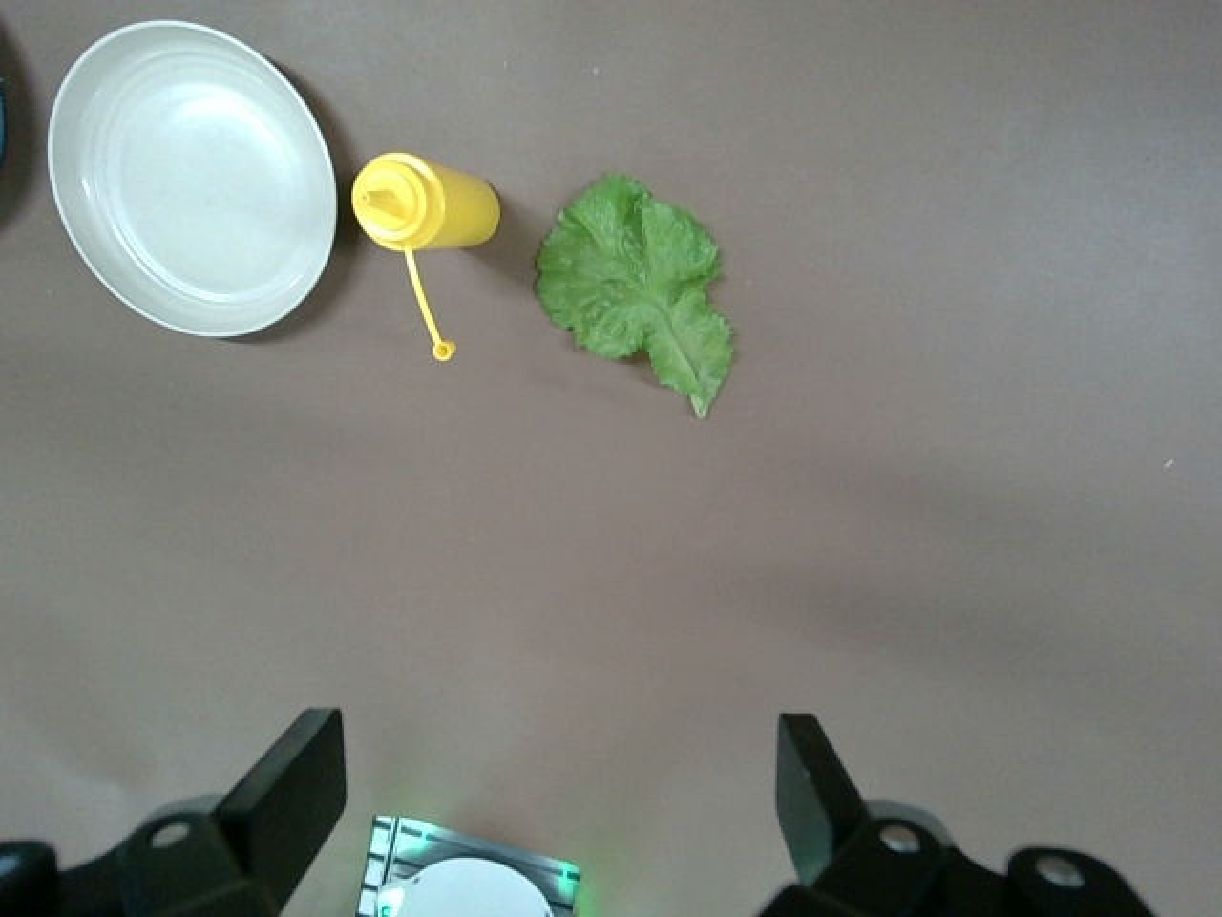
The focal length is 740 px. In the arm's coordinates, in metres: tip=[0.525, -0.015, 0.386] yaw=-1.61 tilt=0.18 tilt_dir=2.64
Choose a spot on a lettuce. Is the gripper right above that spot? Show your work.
Lettuce: pixel (625, 262)
Spot straight below the gripper: (638, 396)
Offset right in the image ≈ -0.008 m
Offset up in the image ≈ 0.094 m
Image right, in the arm's axes = (cos(yaw), sin(yaw)) = (cos(-1.61), sin(-1.61)) = (-0.039, -0.999)
Image up, in the arm's axes = (-sin(yaw), cos(yaw)) = (0.999, -0.039)
Move = offset right · image right + offset up · image up = -0.008 · (-0.039, -0.999) + 0.094 · (0.999, -0.039) = (0.094, 0.004) m
Goal = tip + move = (0.525, -0.015) + (0.094, 0.004) = (0.619, -0.011) m
Distance to move = √(0.094² + 0.004²) = 0.094 m
Lined up (within 0.02 m)? 0.094 ≥ 0.02, so no
